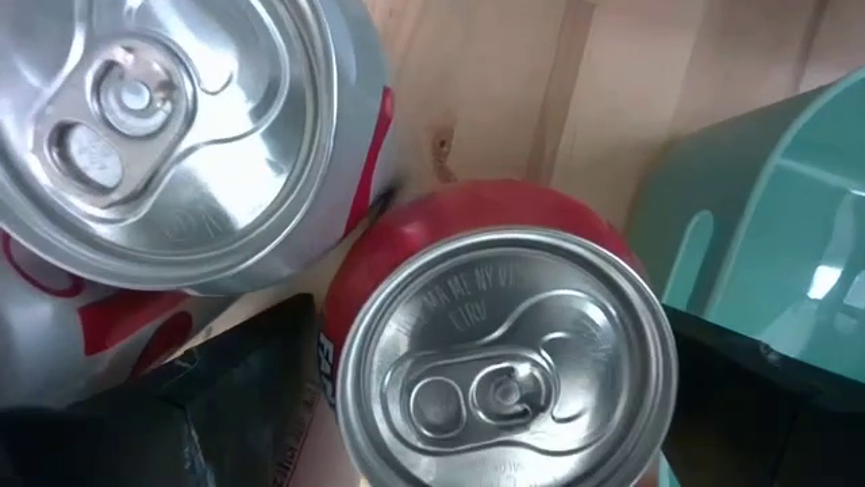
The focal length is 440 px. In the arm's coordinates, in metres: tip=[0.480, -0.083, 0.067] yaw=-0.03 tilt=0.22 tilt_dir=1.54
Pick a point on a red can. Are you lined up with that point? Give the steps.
Red can: at (503, 355)
Going straight down, the gripper lands at: (472, 316)
Gap right in the picture: about 0.001 m
Gap up in the picture: about 0.006 m (measured in the arm's xy plane; from this camera angle, the point appears below the landing spot)
Picture right, in the arm's axes = (cos(yaw), sin(yaw)) = (cos(-0.03), sin(-0.03)) = (1.000, -0.030)
Picture up, in the arm's axes = (-sin(yaw), cos(yaw)) = (0.030, 1.000)
Move = gap right * picture right + gap up * picture up = 0.001 * (1.000, -0.030) + 0.006 * (0.030, 1.000) = (0.001, 0.006) m
Goal = tip + move = (0.480, -0.083) + (0.001, 0.006) = (0.481, -0.077) m
Length of the move = sqrt(0.001^2 + 0.006^2) = 0.006 m
Lined up (within 0.02 m)? 0.006 < 0.02, so yes
